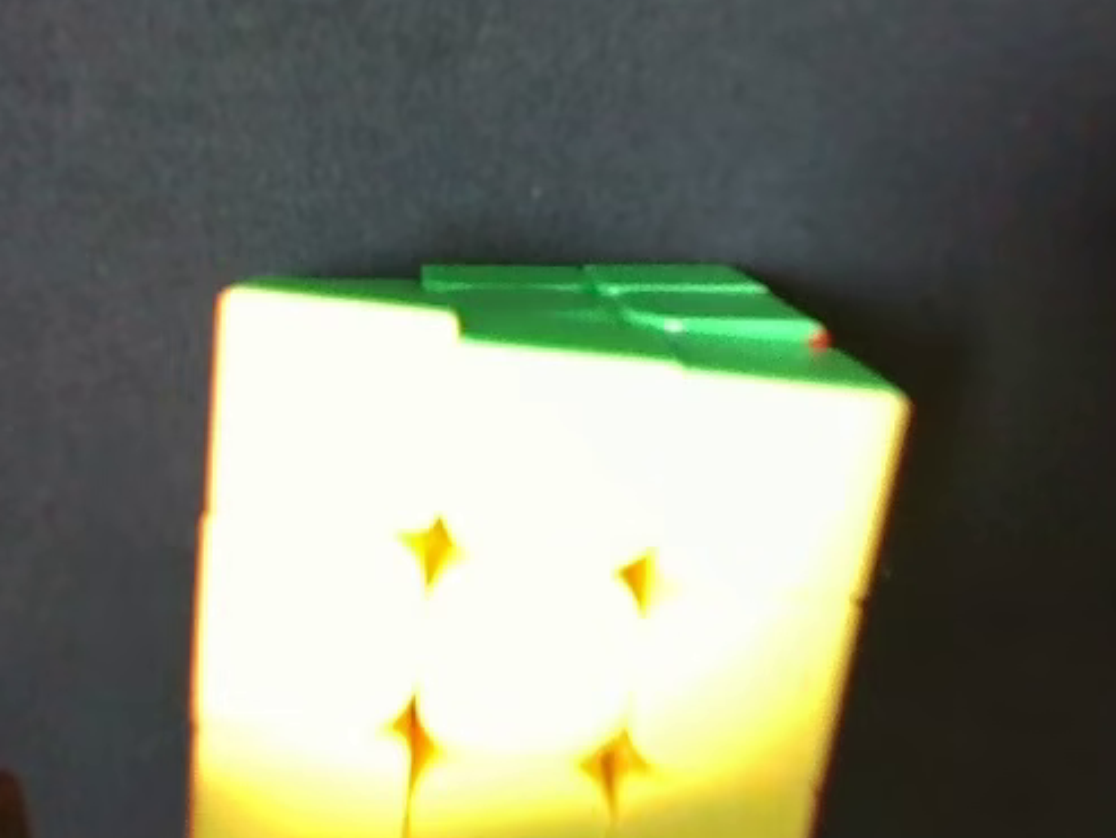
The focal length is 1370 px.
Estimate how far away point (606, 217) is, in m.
0.169
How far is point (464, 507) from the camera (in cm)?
11.6
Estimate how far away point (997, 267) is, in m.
0.175
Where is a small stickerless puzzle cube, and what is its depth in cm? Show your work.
Position in the image: (543, 522)
Opposite edges: (200, 579), (859, 618)
Span in pixels = √((859 - 200)² + (618 - 579)²) = 660 px
Physical span ≈ 5.8 cm
Depth = focal length · physical span / span in pixels = 1370 · 5.8 / 660 = 12.0 cm
